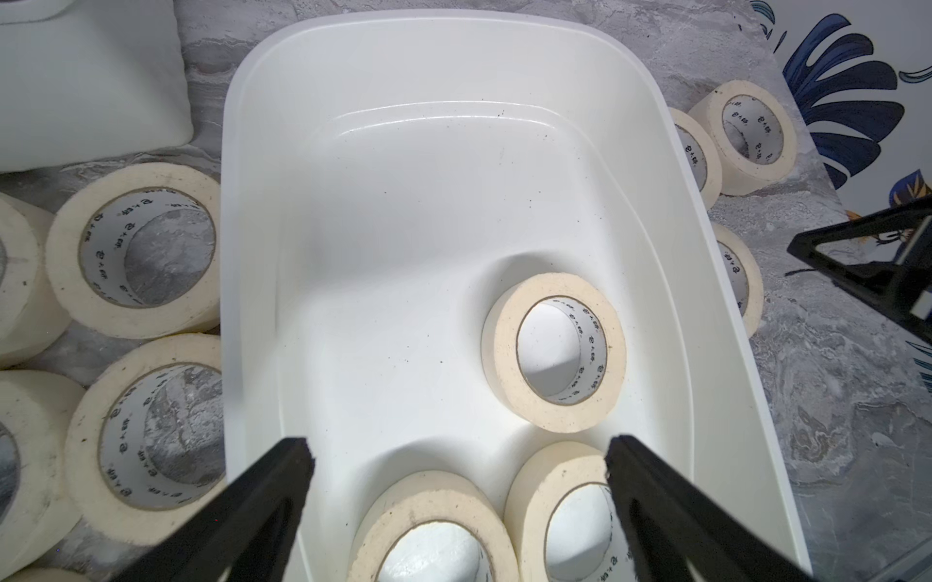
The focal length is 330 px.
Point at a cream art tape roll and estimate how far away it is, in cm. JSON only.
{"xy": [745, 122], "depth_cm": 38.9}
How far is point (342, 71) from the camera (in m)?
0.255
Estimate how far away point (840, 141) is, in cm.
45.0
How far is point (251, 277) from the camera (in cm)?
19.3
